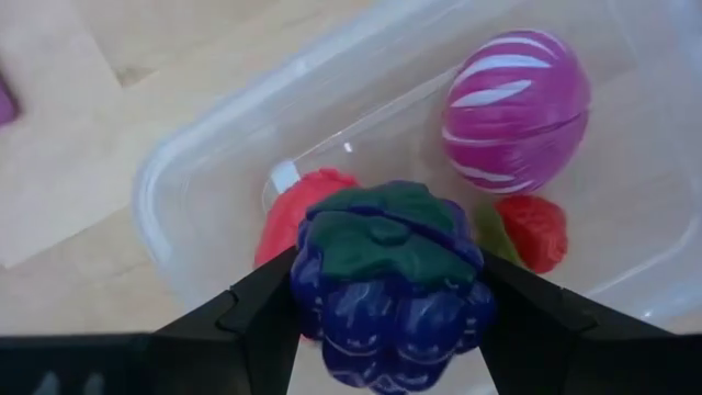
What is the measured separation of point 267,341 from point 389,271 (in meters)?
0.028

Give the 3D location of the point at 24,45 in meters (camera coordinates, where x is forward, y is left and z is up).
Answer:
(0.160, 0.150, 0.071)

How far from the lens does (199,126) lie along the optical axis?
6.33 inches

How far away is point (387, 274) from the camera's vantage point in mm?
74

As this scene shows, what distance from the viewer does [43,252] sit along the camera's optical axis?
172 millimetres

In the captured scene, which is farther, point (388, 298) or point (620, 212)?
point (620, 212)

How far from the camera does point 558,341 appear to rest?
0.062 meters

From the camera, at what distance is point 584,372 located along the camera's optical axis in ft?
0.186

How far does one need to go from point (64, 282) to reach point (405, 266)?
0.607ft

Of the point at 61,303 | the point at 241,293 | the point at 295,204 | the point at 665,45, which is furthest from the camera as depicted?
the point at 61,303

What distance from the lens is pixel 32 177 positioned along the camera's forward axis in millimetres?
168

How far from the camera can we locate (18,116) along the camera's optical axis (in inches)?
6.46

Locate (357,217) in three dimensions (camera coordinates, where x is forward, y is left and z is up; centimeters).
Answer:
(8.4, -0.1, -0.4)

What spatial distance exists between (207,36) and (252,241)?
3.69 inches

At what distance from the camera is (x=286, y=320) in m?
0.080

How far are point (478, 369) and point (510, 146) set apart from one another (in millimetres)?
111

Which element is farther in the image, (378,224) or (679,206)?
(679,206)

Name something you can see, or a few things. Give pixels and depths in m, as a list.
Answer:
- magenta striped fruit (516, 97): 0.108 m
- strawberry (534, 232): 0.129 m
